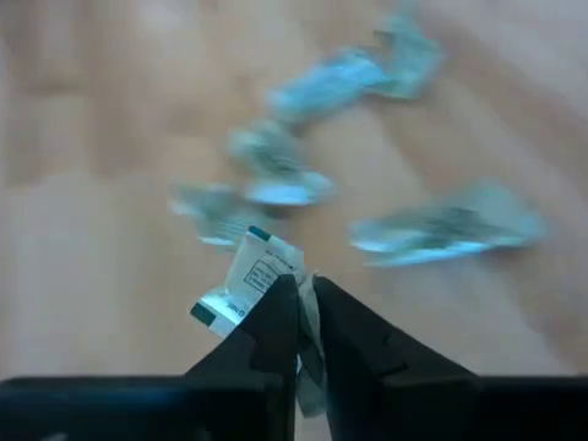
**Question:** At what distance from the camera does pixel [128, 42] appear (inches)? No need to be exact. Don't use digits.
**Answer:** ten inches

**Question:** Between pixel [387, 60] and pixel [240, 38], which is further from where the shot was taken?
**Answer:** pixel [240, 38]

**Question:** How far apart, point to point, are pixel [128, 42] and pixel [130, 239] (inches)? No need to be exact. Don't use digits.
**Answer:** six inches

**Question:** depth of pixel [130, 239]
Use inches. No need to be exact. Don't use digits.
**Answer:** six inches

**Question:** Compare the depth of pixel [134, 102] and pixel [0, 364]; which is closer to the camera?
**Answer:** pixel [0, 364]

